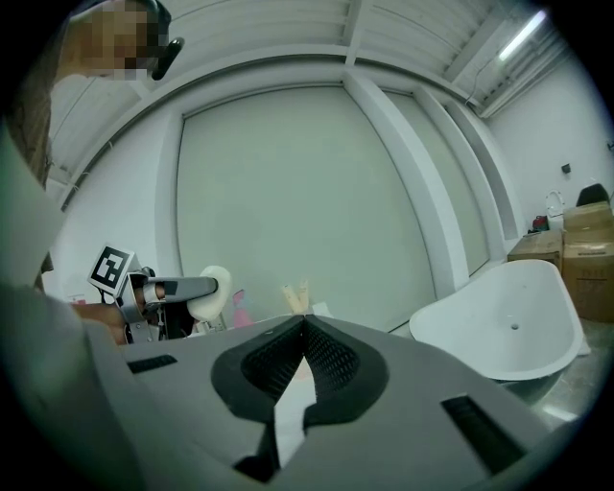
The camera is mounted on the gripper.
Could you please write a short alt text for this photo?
A fisheye view from a gripper shows a bright room with pale walls, a tub and cardboard boxes.

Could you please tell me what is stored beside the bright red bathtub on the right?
The tub is white; cardboard boxes are beside it.

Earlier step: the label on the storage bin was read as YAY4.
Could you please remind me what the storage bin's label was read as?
YAY4

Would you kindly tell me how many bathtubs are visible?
There is one bathtub visible.

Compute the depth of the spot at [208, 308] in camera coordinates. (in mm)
188 mm

